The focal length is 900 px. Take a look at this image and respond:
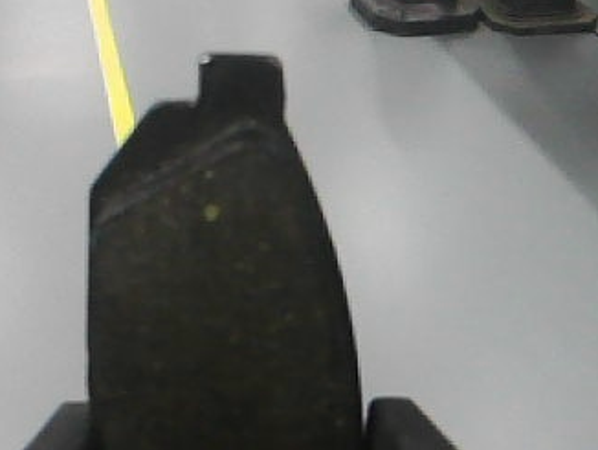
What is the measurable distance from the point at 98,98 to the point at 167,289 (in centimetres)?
231.9

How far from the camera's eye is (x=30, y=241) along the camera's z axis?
1.821 meters

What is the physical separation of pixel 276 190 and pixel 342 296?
0.017 metres

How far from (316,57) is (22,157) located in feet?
3.178

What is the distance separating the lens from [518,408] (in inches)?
60.77

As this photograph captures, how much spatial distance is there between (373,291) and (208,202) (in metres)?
1.665

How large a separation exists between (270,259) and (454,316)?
5.406 ft

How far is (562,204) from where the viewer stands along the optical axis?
209.1 cm

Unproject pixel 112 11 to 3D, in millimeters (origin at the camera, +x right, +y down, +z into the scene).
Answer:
(-595, -679, 2861)

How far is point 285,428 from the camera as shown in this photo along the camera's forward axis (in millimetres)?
120

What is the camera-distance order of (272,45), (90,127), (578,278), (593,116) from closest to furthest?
(578,278)
(90,127)
(593,116)
(272,45)

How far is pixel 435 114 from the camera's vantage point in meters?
2.423

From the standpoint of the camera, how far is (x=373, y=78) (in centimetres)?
258.8

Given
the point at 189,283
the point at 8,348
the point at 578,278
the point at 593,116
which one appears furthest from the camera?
the point at 593,116

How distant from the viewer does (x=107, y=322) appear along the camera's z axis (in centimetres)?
11.9

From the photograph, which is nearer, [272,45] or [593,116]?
[593,116]

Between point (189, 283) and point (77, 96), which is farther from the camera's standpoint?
point (77, 96)

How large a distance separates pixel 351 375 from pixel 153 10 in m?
2.905

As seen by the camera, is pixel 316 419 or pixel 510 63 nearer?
pixel 316 419

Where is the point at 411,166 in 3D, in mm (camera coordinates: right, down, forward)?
(267, -140, 2189)

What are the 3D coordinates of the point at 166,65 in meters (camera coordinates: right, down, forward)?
(-0.381, -0.456, 2.566)

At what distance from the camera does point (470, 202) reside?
81.53 inches

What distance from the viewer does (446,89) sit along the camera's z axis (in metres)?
2.548
